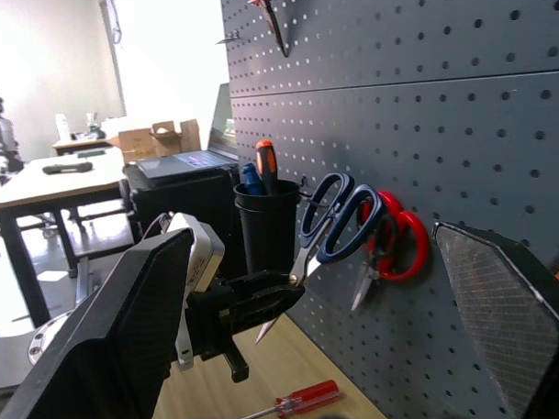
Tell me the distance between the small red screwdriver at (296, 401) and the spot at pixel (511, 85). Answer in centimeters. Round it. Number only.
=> 42
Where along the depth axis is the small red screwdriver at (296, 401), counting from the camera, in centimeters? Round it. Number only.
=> 46
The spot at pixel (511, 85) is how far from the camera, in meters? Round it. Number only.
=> 0.22
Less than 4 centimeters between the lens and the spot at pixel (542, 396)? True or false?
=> False.
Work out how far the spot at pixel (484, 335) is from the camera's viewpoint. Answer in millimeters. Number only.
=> 83
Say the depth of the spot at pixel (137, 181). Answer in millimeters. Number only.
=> 912
